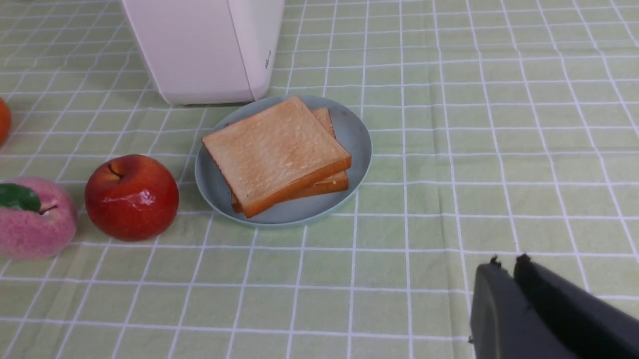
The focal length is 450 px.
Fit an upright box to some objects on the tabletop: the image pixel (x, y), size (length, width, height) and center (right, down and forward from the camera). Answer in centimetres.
1. red apple: [130, 198]; [6.7, 6.5, 7.2]; [-16.7, 2.8, 42.6] cm

